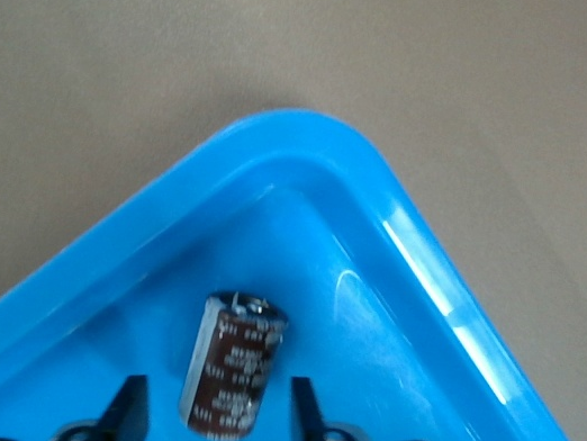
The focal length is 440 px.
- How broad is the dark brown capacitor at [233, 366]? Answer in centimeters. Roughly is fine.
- ~3 centimeters
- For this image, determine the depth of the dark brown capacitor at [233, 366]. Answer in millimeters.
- ~144 millimeters
